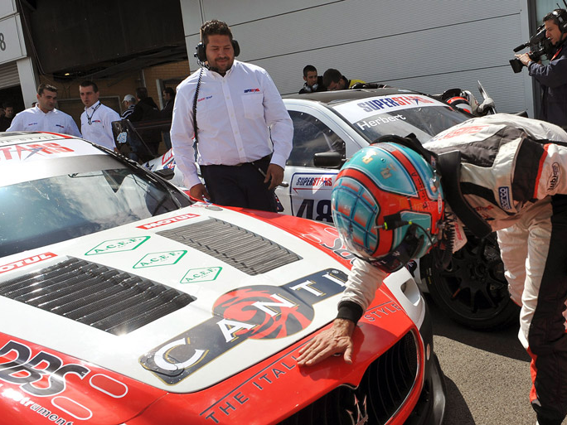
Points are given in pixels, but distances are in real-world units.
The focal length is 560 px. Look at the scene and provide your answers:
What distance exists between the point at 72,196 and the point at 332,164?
175 cm

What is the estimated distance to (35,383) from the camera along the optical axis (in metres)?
1.63

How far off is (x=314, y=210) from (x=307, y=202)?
109mm

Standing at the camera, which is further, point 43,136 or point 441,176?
point 43,136

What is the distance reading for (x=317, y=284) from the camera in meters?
2.26

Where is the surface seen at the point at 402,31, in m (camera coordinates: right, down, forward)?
(1.88, -2.88, 8.81)

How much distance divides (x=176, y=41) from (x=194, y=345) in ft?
37.7

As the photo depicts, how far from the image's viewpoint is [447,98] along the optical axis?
606cm

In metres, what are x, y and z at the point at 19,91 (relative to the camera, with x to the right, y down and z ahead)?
(-8.81, -4.04, 18.58)

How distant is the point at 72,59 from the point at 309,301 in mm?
14468

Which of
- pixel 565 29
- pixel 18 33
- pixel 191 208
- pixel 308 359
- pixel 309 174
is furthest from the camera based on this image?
pixel 18 33

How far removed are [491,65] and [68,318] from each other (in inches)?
297

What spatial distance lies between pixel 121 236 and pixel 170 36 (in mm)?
10632

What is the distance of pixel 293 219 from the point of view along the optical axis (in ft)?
10.2

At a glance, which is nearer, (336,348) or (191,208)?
(336,348)

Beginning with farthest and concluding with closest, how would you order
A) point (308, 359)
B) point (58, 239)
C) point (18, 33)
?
point (18, 33) → point (58, 239) → point (308, 359)

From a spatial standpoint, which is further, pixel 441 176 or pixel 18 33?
pixel 18 33

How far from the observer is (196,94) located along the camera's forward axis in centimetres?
394

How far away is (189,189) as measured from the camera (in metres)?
4.06

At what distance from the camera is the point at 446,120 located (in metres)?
4.24

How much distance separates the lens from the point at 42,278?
2.23 meters

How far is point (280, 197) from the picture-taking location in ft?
14.0

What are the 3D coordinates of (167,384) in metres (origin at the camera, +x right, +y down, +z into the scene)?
(-0.34, 0.51, 1.65)
